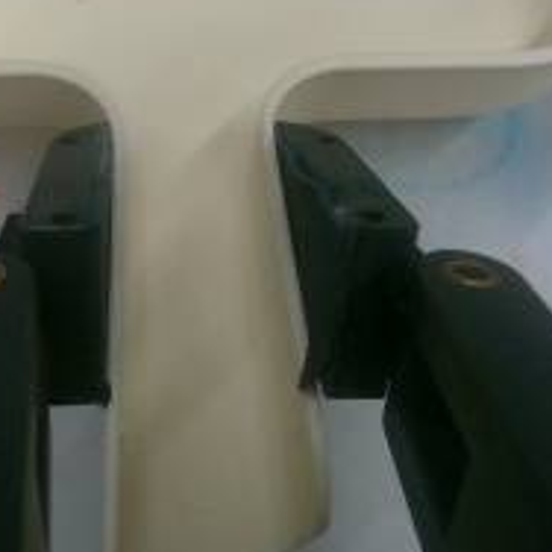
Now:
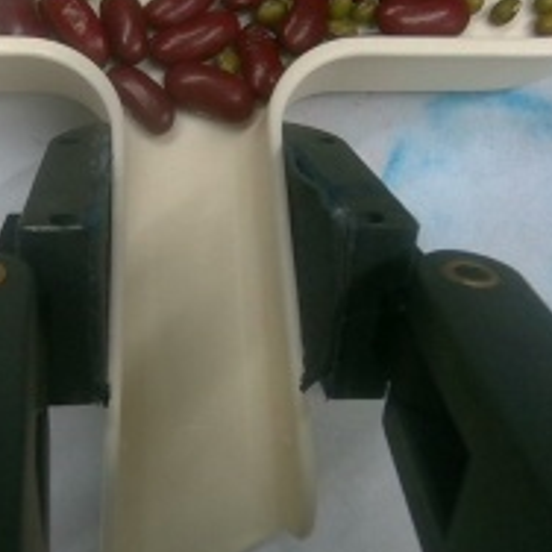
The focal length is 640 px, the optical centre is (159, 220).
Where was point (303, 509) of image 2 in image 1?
moved
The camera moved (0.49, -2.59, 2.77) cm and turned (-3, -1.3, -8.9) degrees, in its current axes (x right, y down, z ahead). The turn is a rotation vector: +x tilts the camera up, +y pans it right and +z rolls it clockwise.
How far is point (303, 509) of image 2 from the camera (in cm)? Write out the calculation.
Match in image 1: it moved, so can't triangulate
Depth ≈ 8.3 cm
